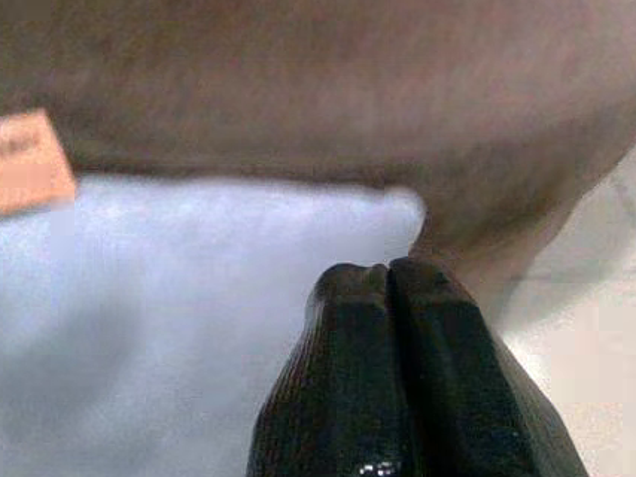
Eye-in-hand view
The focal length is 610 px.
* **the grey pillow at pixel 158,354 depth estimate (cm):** 25.9
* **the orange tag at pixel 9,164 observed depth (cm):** 26.1
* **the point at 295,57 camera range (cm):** 31.6
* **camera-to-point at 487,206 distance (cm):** 39.6
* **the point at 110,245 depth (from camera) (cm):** 25.6
